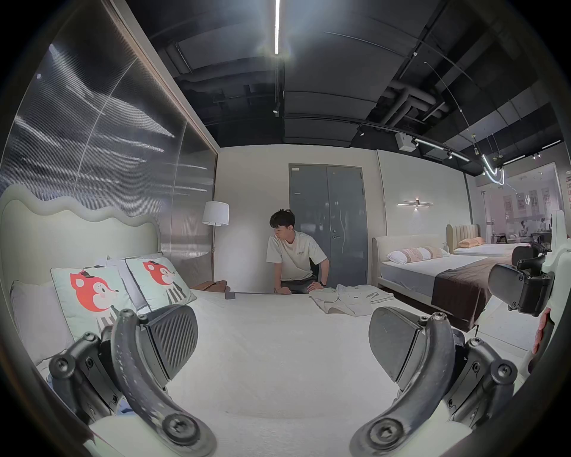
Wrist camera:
(1) Checking: how far is pixel (220, 127) from pixel (219, 200)? (Unit: meters) Return JSON.
Solution: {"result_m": 1.69}
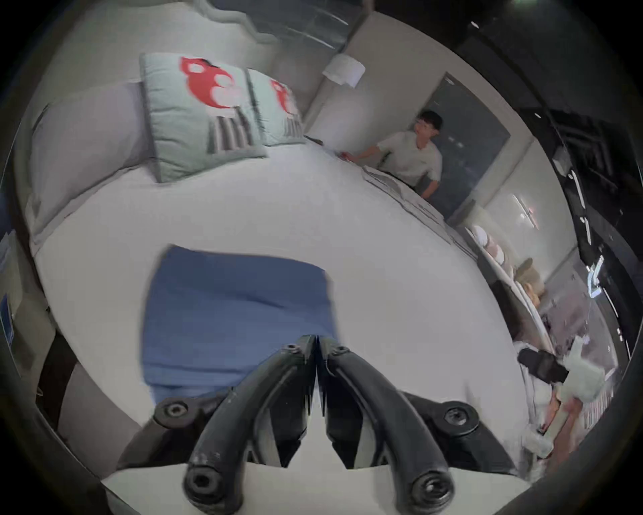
(2) Checking: how far is pixel (361, 106) from pixel (359, 150)? (Unit: meters) Return JSON.
Solution: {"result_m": 0.65}
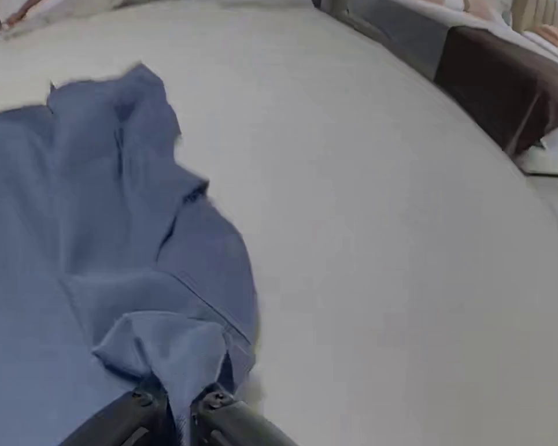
(3) Checking: how far is pixel (346, 144) from pixel (384, 279)? (Unit: meters) Return JSON.
Solution: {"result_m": 0.17}
